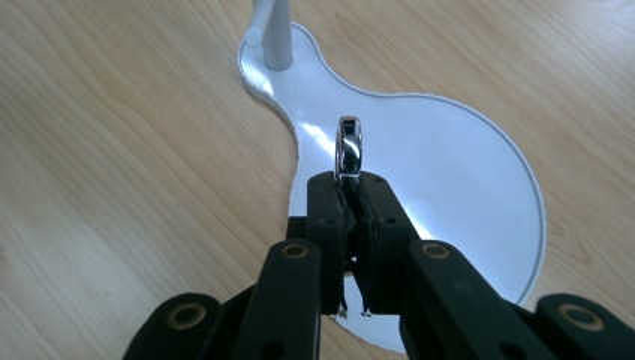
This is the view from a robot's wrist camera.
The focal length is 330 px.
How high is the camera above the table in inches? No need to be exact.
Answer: 9 inches
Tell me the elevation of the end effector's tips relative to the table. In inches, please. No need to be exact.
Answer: 4 inches
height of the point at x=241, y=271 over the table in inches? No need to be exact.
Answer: 0 inches
